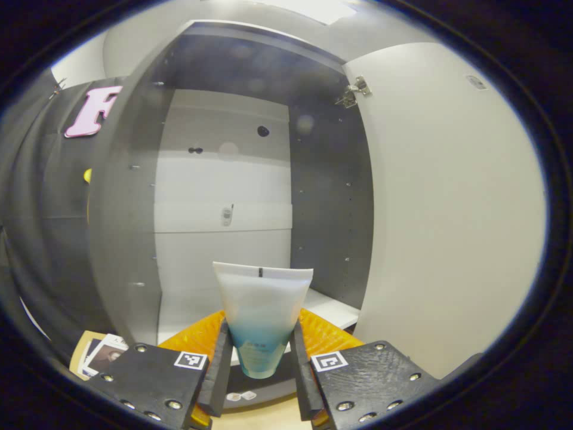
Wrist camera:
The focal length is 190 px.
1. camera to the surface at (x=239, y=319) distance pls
9.5 cm
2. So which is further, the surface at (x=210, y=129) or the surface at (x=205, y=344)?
The surface at (x=210, y=129)
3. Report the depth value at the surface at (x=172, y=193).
47.4 cm
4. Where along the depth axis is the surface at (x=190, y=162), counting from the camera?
50.1 cm
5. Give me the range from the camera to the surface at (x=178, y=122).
47.1 cm
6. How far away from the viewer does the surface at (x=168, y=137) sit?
45.9 cm
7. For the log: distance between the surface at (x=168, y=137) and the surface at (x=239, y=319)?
59.7 cm
